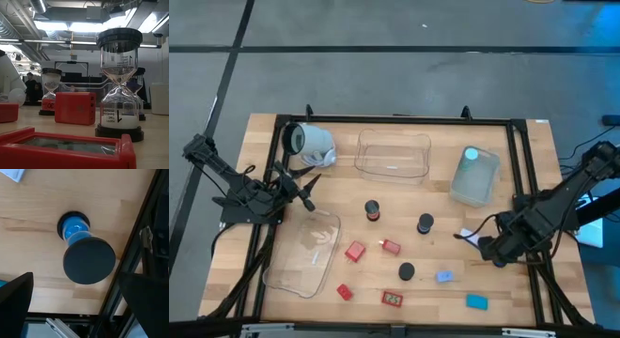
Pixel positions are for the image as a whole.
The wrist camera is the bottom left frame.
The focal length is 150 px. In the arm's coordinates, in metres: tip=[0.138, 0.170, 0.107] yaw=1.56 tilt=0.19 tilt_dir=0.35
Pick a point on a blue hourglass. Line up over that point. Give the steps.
Blue hourglass: at (81, 251)
Going straight down, the gripper lands at: (74, 263)
Error right in the image ~ 0.005 m
Error up in the image ~ 0.011 m
Image right, in the arm's axes = (cos(yaw), sin(yaw)) = (cos(1.56), sin(1.56)) = (0.011, 1.000)
Image up, in the arm's axes = (-sin(yaw), cos(yaw)) = (-1.000, 0.011)
Move = error right * image right + error up * image up = 0.005 * (0.011, 1.000) + 0.011 * (-1.000, 0.011) = (-0.011, 0.005) m
Goal = tip + move = (0.138, 0.170) + (-0.011, 0.005) = (0.127, 0.175) m
Distance to move = sqrt((-0.011)**2 + 0.005**2) = 0.012 m
Lined up before moving (within 0.02 m)? 0.012 < 0.02, so yes
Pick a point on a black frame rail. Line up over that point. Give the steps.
Black frame rail: at (139, 230)
Going straight down, the gripper lands at: (74, 263)
Error right in the image ~ 0.103 m
Error up in the image ~ -0.008 m, ignoring height (the point only appears above the landing spot because of the viewpoint)
Image right, in the arm's axes = (cos(yaw), sin(yaw)) = (cos(1.56), sin(1.56)) = (0.011, 1.000)
Image up, in the arm's axes = (-sin(yaw), cos(yaw)) = (-1.000, 0.011)
Move = error right * image right + error up * image up = 0.103 * (0.011, 1.000) + (-0.008) * (-1.000, 0.011) = (0.009, 0.103) m
Goal = tip + move = (0.138, 0.170) + (0.009, 0.103) = (0.147, 0.273) m
Distance to move = sqrt(0.009**2 + 0.103**2) = 0.103 m
Lined up before moving (within 0.02 m)? 0.103 >= 0.02, so no
